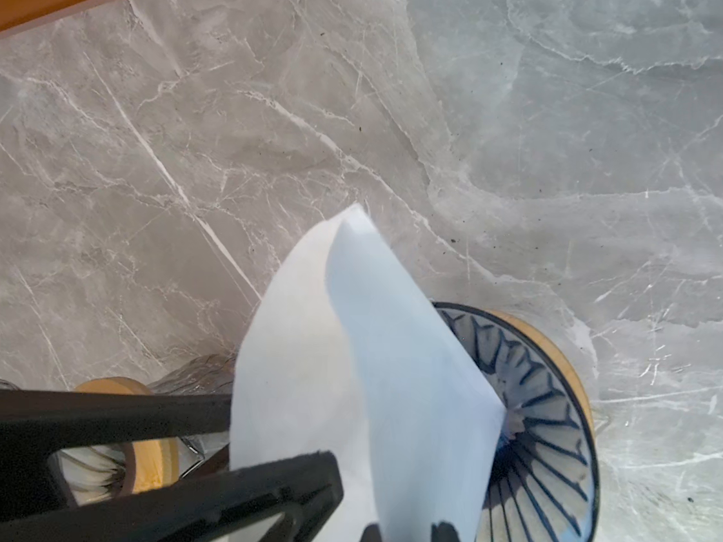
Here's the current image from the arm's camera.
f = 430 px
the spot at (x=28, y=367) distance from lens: 0.494 metres.
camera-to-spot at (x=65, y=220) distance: 0.497 metres.
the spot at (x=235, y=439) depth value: 0.132 metres.
